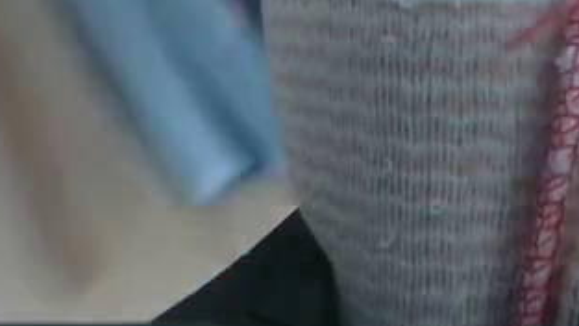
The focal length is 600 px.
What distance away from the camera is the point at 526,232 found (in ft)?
0.23

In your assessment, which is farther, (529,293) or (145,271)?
(145,271)

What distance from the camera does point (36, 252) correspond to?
1.258ft

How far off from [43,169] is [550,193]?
0.38m

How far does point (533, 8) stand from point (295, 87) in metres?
0.03

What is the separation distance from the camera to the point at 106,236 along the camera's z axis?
411mm

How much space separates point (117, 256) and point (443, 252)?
363 millimetres

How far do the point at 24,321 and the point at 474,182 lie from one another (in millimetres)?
354

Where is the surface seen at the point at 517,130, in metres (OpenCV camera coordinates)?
(0.026, -0.004, 0.067)

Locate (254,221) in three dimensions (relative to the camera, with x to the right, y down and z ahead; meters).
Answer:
(-0.025, 0.044, 0.478)

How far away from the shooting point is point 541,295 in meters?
0.07

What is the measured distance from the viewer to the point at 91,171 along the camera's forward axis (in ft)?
1.38

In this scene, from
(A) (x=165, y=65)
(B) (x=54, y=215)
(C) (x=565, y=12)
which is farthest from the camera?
(B) (x=54, y=215)

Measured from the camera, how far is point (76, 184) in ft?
1.35

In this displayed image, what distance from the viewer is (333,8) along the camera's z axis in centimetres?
6.8

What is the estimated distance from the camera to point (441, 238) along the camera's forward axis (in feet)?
0.24

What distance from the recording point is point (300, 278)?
7.0cm

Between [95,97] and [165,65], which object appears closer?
[165,65]

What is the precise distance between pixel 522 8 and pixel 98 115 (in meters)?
0.41

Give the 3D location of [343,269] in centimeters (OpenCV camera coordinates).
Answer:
(0.7, 1.3, 7.9)

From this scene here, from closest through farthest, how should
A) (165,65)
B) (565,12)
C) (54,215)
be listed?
(565,12)
(165,65)
(54,215)

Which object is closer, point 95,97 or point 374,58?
point 374,58

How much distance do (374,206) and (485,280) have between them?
0.02 meters
